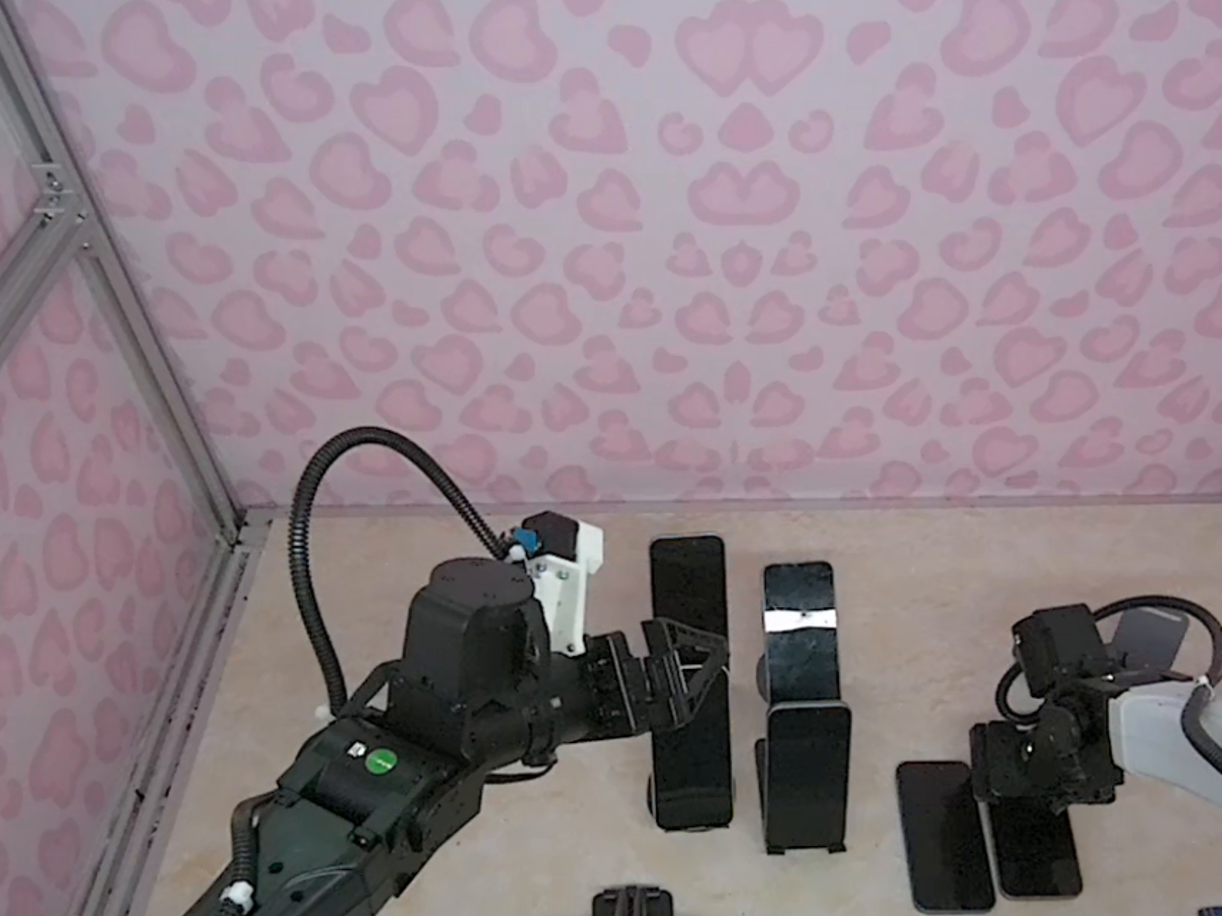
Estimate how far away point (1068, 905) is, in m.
0.93
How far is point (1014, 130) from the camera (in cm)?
93.8
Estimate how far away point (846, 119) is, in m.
0.93
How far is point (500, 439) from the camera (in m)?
1.18
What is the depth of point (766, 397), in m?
1.16
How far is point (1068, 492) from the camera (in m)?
1.27
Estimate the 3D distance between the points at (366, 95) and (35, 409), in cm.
39.5
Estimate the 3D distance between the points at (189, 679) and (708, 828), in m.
0.58
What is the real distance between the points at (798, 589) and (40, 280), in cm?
69.3
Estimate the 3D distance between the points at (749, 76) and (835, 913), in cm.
72.1
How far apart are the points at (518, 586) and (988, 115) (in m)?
0.65
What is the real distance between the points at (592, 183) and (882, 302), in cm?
30.8
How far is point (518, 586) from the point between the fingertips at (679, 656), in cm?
19.3
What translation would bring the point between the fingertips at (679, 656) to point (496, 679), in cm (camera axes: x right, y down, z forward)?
-9.9, 0.4, -16.7
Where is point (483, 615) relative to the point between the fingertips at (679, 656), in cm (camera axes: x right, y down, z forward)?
-10.1, -3.1, -18.9
